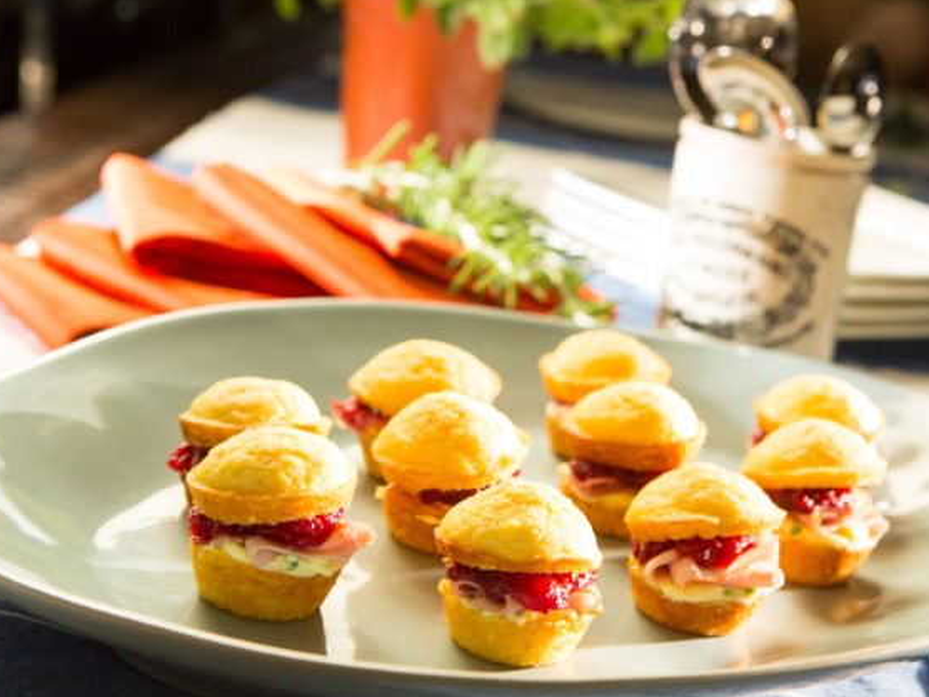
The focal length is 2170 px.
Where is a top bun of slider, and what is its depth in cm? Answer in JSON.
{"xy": [272, 477], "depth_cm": 68.0}
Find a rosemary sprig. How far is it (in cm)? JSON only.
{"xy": [482, 229], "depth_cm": 94.4}
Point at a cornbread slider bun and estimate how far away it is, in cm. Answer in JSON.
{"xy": [272, 522], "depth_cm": 68.4}
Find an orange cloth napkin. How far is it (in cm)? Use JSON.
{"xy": [306, 237], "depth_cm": 91.5}
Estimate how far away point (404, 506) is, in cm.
74.1
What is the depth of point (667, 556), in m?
0.71
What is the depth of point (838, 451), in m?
0.75
